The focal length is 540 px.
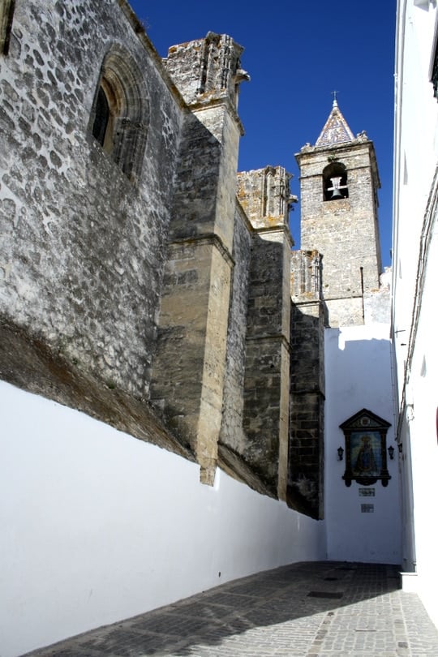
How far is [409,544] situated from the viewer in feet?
30.8

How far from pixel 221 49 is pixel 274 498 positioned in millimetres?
7861

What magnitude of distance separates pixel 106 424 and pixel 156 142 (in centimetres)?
490

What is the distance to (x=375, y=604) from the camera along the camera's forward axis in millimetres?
6375

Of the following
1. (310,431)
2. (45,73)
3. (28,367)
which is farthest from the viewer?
(310,431)

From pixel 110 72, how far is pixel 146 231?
2.13m

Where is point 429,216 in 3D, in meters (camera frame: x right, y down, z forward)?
(1.61, -0.86, 4.14)

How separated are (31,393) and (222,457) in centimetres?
595

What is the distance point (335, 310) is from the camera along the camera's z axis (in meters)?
21.5

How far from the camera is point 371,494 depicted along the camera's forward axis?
569 inches

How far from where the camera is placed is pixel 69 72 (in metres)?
5.92

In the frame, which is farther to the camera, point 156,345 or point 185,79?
point 185,79

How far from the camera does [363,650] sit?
4.08m

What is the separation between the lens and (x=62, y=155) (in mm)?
5688

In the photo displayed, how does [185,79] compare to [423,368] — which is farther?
[185,79]

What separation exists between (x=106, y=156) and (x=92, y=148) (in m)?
0.37

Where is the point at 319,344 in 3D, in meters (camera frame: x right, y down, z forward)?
(2.82, 0.44, 15.16)

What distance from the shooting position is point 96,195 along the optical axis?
20.6ft

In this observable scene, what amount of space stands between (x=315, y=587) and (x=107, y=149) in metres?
6.74

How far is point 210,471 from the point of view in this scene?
6.72 metres

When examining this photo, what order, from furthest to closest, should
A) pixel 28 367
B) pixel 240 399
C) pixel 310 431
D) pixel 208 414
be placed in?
pixel 310 431
pixel 240 399
pixel 208 414
pixel 28 367

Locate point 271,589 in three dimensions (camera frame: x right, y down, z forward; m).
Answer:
(0.67, 3.36, 7.01)
